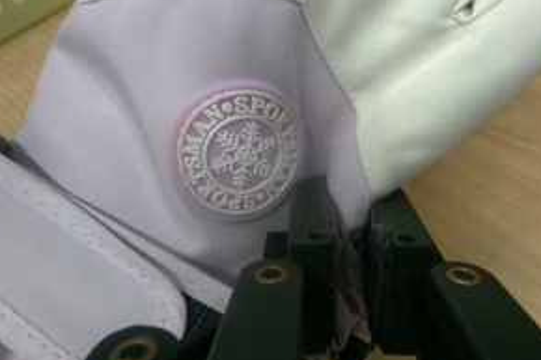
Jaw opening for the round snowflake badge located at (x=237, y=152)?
1.1 inches

